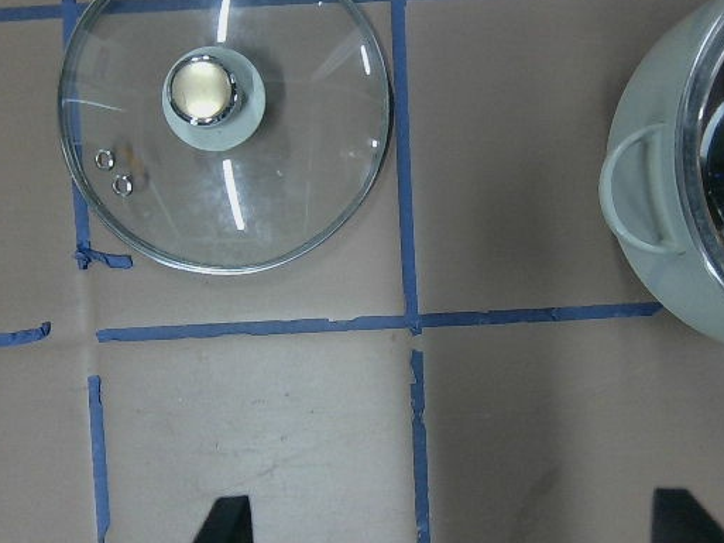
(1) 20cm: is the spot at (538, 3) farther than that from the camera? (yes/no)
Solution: yes
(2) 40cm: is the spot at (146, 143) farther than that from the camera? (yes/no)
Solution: yes
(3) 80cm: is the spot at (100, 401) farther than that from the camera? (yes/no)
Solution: no
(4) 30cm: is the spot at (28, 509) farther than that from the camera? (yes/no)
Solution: yes
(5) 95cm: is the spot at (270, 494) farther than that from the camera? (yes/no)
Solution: no
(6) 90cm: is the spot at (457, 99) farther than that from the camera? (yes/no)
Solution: no
